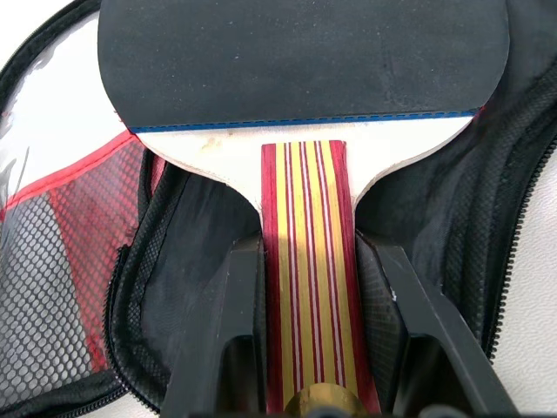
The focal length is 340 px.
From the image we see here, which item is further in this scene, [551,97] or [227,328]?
[551,97]

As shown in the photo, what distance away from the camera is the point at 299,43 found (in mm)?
113

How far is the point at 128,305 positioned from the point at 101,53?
0.293 feet

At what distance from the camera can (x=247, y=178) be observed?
0.100 metres

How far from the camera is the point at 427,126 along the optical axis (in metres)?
0.103

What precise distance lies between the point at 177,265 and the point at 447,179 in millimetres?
97

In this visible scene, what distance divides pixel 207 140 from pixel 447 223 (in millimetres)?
81

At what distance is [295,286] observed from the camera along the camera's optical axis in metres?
0.081

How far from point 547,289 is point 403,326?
73 mm

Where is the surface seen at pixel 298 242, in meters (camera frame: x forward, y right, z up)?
(0.086, 0.006, -0.008)

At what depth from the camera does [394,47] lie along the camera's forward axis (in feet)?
0.362

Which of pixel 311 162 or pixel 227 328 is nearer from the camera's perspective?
pixel 227 328

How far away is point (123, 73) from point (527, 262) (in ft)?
0.477

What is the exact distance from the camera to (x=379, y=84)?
10.8 cm

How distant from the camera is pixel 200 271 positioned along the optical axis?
11.6 centimetres

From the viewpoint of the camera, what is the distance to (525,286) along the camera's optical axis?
4.08 inches

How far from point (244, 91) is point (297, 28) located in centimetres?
2.9

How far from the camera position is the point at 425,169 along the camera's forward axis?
0.119m

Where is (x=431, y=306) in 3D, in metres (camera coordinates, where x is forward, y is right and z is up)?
(0.063, 0.029, -0.018)

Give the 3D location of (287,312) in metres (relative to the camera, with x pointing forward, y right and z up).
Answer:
(0.079, 0.003, -0.024)

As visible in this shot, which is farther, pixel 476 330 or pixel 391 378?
pixel 476 330
